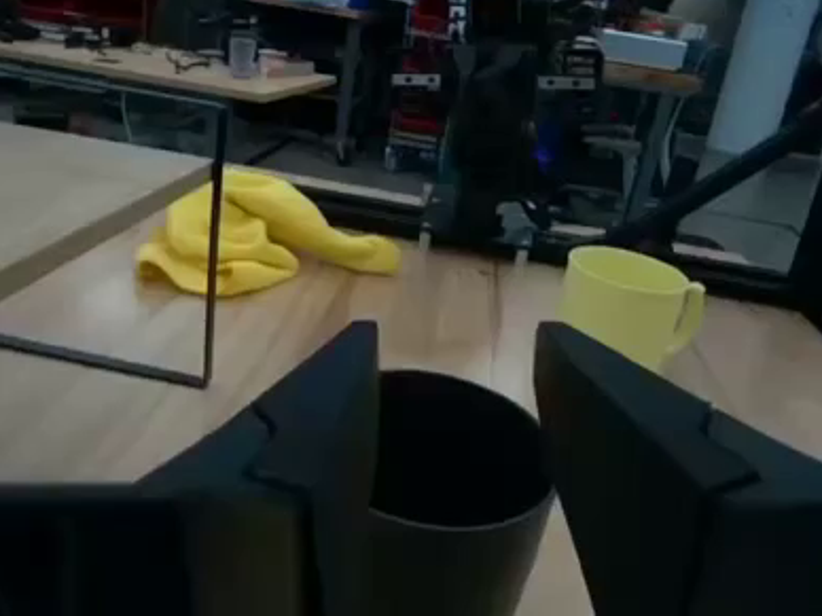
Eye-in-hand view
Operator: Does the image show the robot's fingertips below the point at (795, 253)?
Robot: yes
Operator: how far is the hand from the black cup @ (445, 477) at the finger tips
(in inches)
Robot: 5.5 in
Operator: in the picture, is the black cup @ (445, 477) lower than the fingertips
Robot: yes
